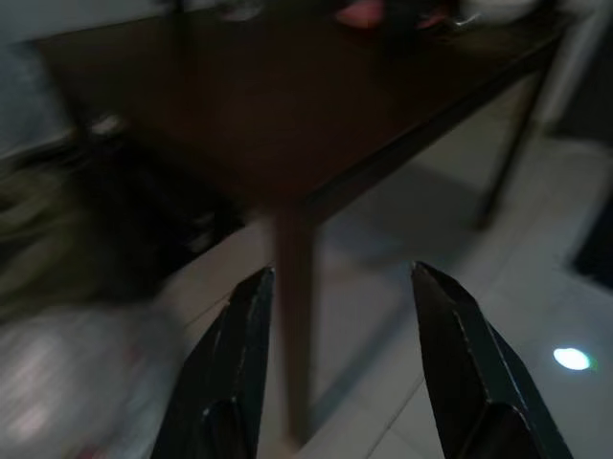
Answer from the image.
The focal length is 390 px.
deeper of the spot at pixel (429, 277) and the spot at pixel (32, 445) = spot at pixel (32, 445)
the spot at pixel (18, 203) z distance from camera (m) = 0.811
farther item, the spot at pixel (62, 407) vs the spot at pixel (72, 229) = spot at pixel (72, 229)
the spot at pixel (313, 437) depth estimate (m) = 0.812
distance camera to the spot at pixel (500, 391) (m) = 0.069
